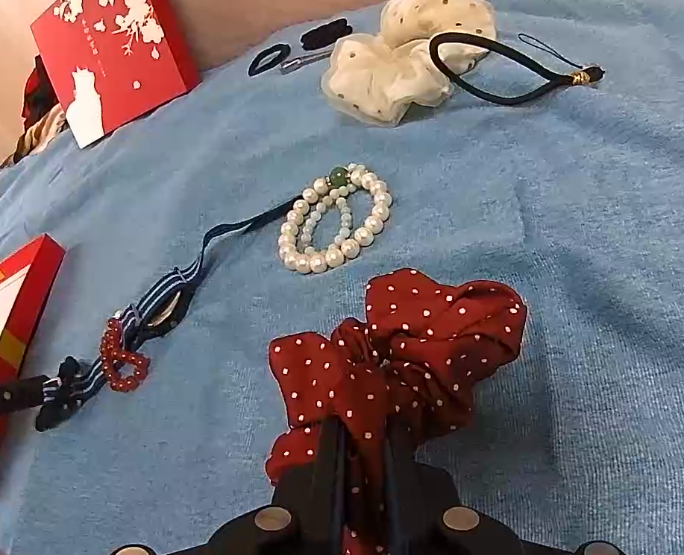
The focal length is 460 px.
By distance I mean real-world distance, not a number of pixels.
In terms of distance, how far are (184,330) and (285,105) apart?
20.6 centimetres

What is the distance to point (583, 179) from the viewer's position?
18.6 cm

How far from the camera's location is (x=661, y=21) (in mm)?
222

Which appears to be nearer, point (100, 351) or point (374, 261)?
point (374, 261)

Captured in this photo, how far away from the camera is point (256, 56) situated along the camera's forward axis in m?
0.498

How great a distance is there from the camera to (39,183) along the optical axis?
63.5 cm

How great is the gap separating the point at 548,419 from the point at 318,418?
77 mm

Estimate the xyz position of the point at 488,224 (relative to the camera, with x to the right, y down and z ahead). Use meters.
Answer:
(0.065, -0.024, 0.198)

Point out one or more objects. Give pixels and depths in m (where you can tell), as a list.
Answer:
- cream scrunchie (402, 64): 0.259 m
- gold charm (583, 77): 0.205 m
- red box lid (113, 42): 0.494 m
- pearl bracelet (337, 227)
- red polka-dot scrunchie (402, 346): 0.126 m
- hair clip (297, 62): 0.397 m

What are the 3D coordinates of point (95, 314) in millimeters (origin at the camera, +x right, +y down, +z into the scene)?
(-186, 25, 309)

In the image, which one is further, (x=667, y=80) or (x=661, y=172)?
(x=667, y=80)

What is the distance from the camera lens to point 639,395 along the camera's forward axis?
0.400 ft

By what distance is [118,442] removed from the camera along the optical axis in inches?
8.68

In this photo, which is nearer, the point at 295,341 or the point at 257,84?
the point at 295,341

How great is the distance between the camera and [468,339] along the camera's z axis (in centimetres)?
12.0

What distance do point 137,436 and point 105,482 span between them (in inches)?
1.32

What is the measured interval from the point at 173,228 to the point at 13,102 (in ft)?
3.982

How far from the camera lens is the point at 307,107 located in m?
0.342
